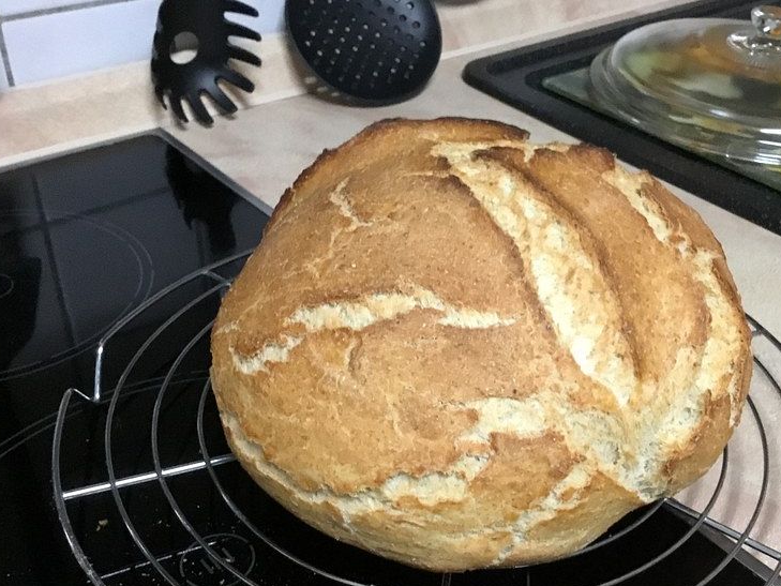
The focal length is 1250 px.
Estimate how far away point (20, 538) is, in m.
0.529
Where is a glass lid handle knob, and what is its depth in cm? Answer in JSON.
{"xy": [766, 30], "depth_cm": 79.7}
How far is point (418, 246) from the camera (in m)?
0.515
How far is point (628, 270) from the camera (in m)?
0.525
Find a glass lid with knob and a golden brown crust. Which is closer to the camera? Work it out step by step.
Glass lid with knob: at (761, 92), depth ≈ 77.3 cm
Golden brown crust: at (478, 346), depth ≈ 50.0 cm
Depths: 50.0 < 77.3
Closer to the camera: golden brown crust
